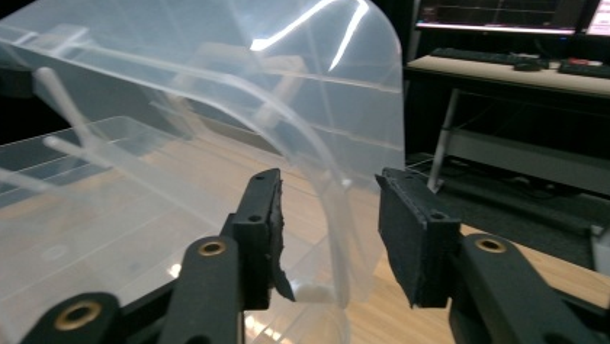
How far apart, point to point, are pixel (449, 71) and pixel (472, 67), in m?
The distance is about 0.151 m.
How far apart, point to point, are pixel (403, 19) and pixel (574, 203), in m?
The distance is about 1.411 m.
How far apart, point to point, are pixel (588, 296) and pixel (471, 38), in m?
The distance is about 1.505 m.
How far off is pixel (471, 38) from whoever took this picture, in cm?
It's 154.6 cm away.
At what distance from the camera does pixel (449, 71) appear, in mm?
Estimated at 1108 mm.
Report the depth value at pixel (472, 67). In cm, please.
Looks like 118.4 cm.
